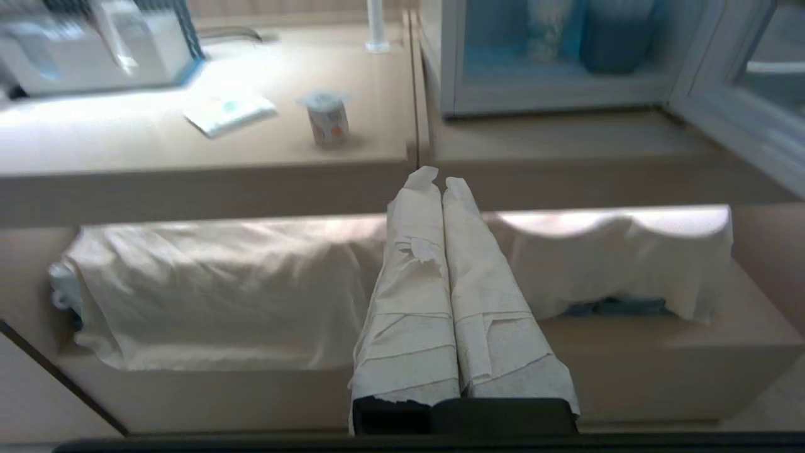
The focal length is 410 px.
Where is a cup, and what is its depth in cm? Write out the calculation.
Pixel: (327, 118)
Edge pixels: (319, 92), (341, 142)
Apparent size = √((341 - 319)² + (142 - 92)²) = 55 px
Real size ≈ 7.5 cm
Distance = focal length × real size / apparent size = 410 × 7.5 / 55 = 55.9 cm
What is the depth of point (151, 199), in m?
0.595
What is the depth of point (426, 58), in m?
0.767
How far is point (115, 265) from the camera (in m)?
0.890
